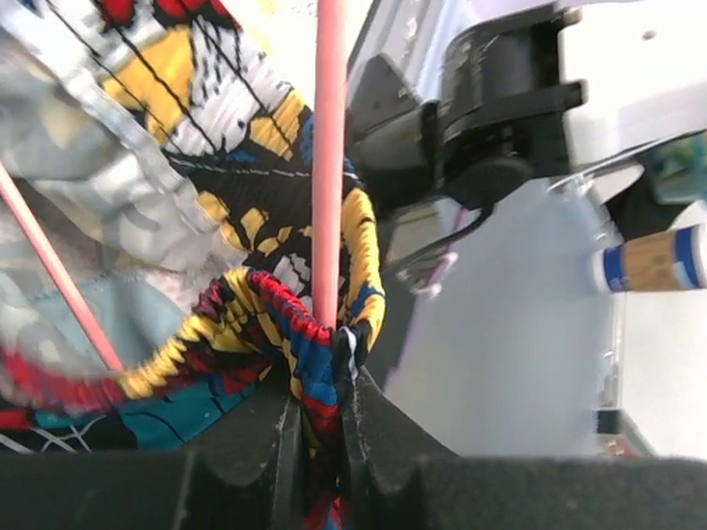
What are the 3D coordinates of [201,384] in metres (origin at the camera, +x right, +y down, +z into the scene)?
(-0.042, 0.033, 0.149)

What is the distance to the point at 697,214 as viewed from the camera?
0.863m

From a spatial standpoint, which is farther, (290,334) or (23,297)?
(23,297)

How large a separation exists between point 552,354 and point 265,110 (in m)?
0.495

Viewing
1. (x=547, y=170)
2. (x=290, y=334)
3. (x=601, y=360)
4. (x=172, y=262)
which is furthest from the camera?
(x=601, y=360)

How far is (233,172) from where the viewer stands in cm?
19.4

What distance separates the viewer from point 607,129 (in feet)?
0.909

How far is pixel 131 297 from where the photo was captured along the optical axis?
8.59 inches

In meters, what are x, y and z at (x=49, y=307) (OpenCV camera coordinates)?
(-0.119, 0.017, 0.207)

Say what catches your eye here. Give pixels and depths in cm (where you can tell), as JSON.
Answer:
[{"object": "thin pink wire hanger", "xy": [332, 122]}, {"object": "bright comic-print cloth shorts", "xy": [170, 108], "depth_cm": 18.7}]

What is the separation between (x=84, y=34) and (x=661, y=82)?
0.245m

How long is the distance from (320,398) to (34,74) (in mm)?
156

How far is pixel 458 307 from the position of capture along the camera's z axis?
459 millimetres

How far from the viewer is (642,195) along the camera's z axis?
3.002ft

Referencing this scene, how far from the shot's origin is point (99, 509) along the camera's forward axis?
3.0cm

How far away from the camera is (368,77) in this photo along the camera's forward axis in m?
0.413

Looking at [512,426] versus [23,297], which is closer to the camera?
[23,297]

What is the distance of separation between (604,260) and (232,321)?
71.1cm
